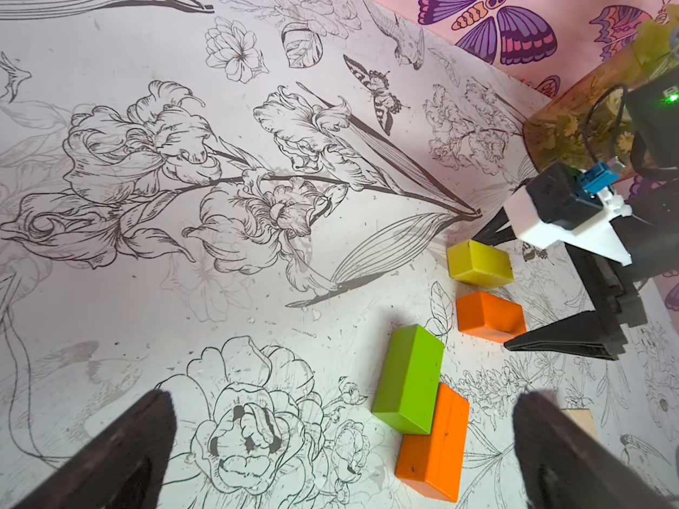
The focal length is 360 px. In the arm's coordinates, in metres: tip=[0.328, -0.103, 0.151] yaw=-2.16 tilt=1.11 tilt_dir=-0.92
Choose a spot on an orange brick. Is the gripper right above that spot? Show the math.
Orange brick: pixel (430, 463)
Going straight down, the gripper lands at: (205, 429)
Gap right in the image ≈ 0.136 m
Gap up in the image ≈ -0.018 m
Image right, in the arm's axes = (cos(yaw), sin(yaw)) = (cos(-2.16), sin(-2.16)) = (-0.556, -0.831)
Image up, in the arm's axes = (-sin(yaw), cos(yaw)) = (0.831, -0.556)
Move = gap right × image right + gap up × image up = 0.136 × (-0.556, -0.831) + (-0.018) × (0.831, -0.556) = (-0.091, -0.103) m
Goal = tip + move = (0.328, -0.103) + (-0.091, -0.103) = (0.237, -0.206) m
Length of the move = √((-0.091)² + (-0.103)²) = 0.137 m
Lined up (within 0.02 m)? 0.137 ≥ 0.02, so no
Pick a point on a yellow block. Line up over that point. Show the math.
Yellow block: pixel (480, 265)
Going straight down, the gripper lands at: (205, 429)
Gap right in the image ≈ 0.220 m
Gap up in the image ≈ 0.125 m
Image right, in the arm's axes = (cos(yaw), sin(yaw)) = (cos(-2.16), sin(-2.16)) = (-0.556, -0.831)
Image up, in the arm's axes = (-sin(yaw), cos(yaw)) = (0.831, -0.556)
Move = gap right × image right + gap up × image up = 0.220 × (-0.556, -0.831) + 0.125 × (0.831, -0.556) = (-0.018, -0.252) m
Goal = tip + move = (0.328, -0.103) + (-0.018, -0.252) = (0.310, -0.355) m
Length of the move = √((-0.018)² + (-0.252)²) = 0.253 m
Lined up before the move (within 0.02 m)? 0.253 ≥ 0.02, so no
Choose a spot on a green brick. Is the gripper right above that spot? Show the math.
Green brick: pixel (408, 387)
Going straight down, the gripper lands at: (205, 429)
Gap right in the image ≈ 0.121 m
Gap up in the image ≈ 0.023 m
Image right, in the arm's axes = (cos(yaw), sin(yaw)) = (cos(-2.16), sin(-2.16)) = (-0.556, -0.831)
Image up, in the arm's axes = (-sin(yaw), cos(yaw)) = (0.831, -0.556)
Move = gap right × image right + gap up × image up = 0.121 × (-0.556, -0.831) + 0.023 × (0.831, -0.556) = (-0.048, -0.113) m
Goal = tip + move = (0.328, -0.103) + (-0.048, -0.113) = (0.280, -0.216) m
Length of the move = √((-0.048)² + (-0.113)²) = 0.123 m
Lined up (within 0.02 m)? 0.123 ≥ 0.02, so no
